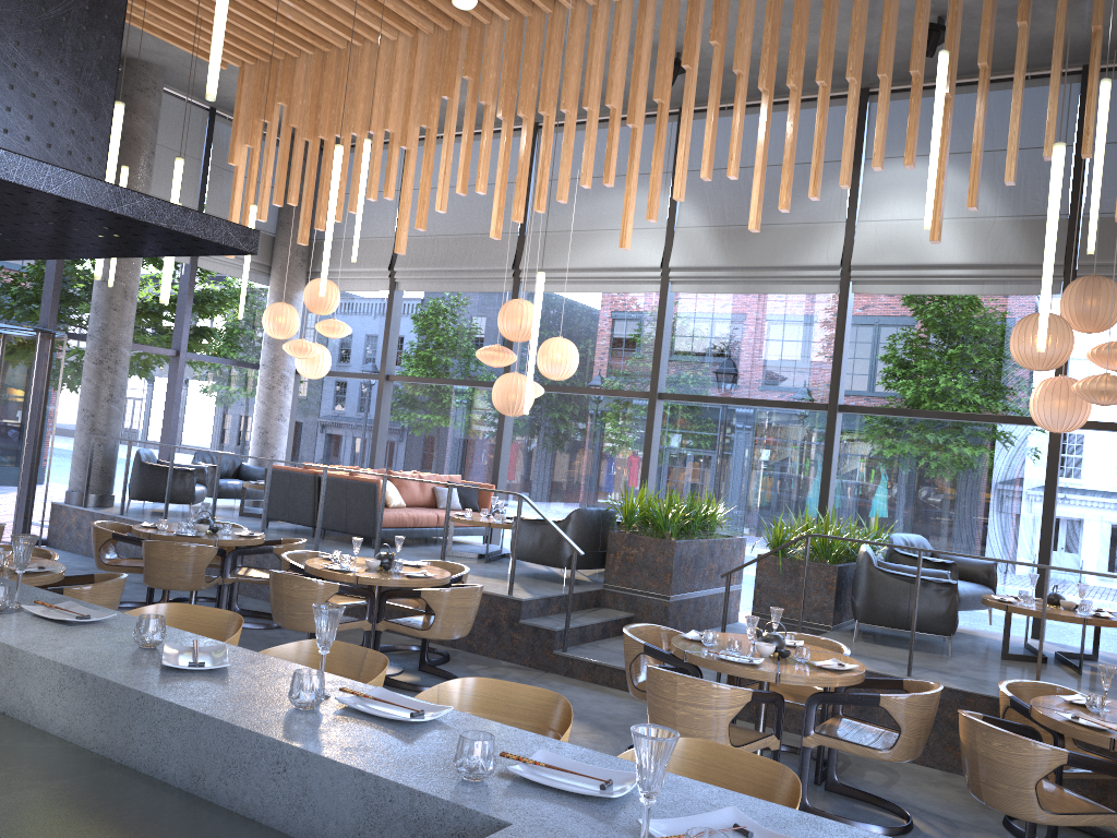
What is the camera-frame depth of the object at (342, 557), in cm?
754.3
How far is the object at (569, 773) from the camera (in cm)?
199.8
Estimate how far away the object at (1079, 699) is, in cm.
508.9
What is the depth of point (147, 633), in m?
2.691
